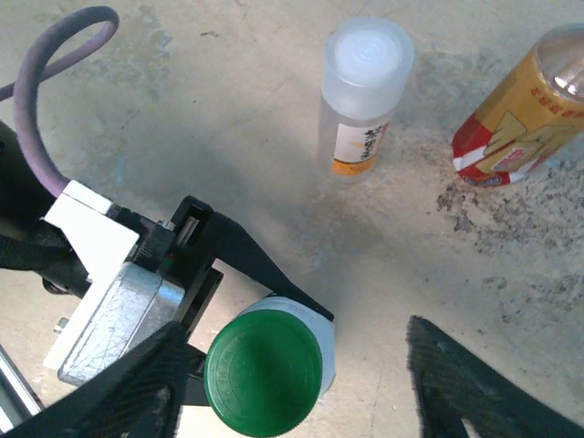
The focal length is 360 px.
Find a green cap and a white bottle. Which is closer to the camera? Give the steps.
Green cap: at (265, 359), depth: about 11.9 cm
White bottle: at (370, 50), depth: about 22.3 cm
Comparison: 11.9 < 22.3
Closer to the camera: green cap
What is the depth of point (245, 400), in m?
0.116
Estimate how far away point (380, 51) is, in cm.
22.2
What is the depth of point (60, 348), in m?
0.114
